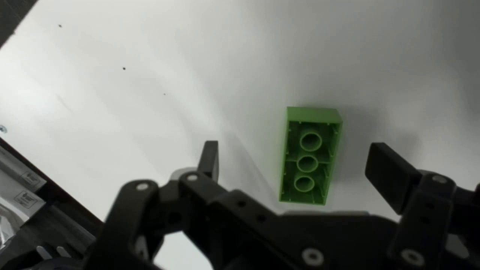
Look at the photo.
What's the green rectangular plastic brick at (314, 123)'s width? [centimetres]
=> 3.1
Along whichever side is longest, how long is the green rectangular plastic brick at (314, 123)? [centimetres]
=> 6.5
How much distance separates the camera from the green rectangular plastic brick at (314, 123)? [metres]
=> 0.171
